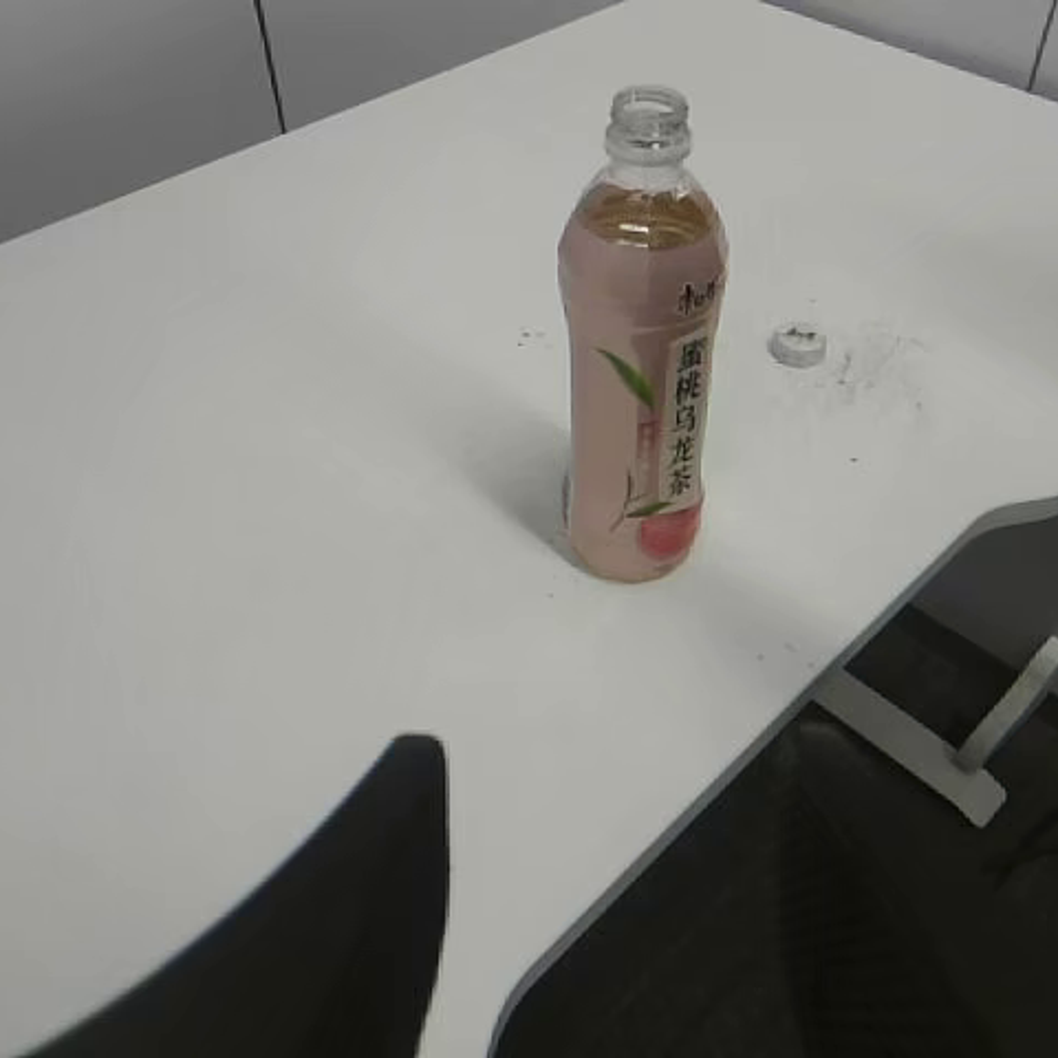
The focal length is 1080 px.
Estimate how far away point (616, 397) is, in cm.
41.0
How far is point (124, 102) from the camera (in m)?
0.785
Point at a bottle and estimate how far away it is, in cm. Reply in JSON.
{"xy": [644, 241], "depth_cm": 37.5}
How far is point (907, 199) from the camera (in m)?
0.738
